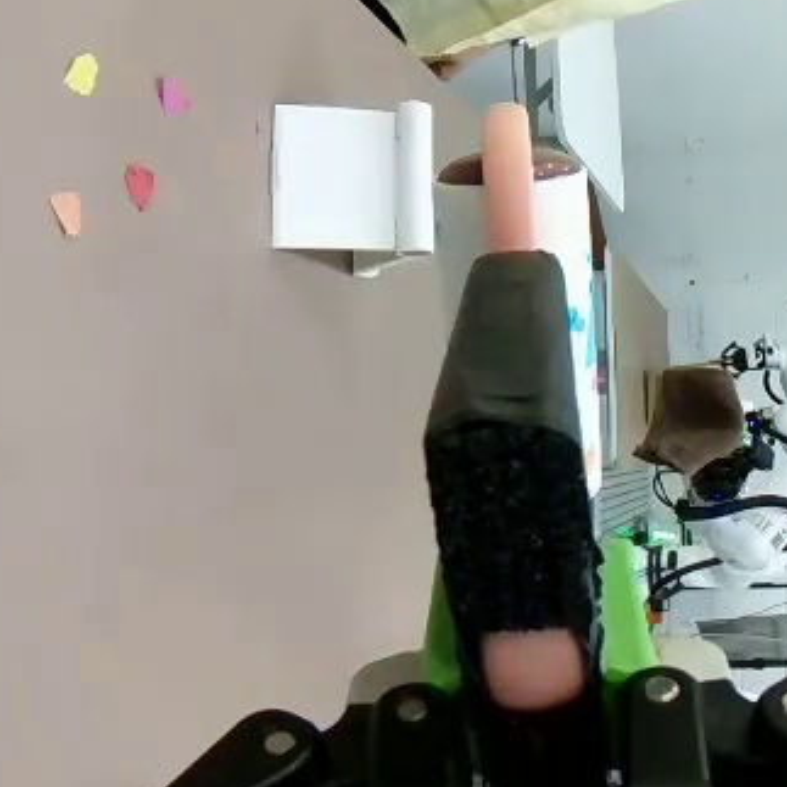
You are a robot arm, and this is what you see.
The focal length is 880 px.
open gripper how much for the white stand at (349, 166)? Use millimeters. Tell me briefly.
The true width of the white stand at (349, 166) is 109 millimeters.

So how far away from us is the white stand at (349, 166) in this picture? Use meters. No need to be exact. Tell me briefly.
The white stand at (349, 166) sits 0.59 meters from the camera.

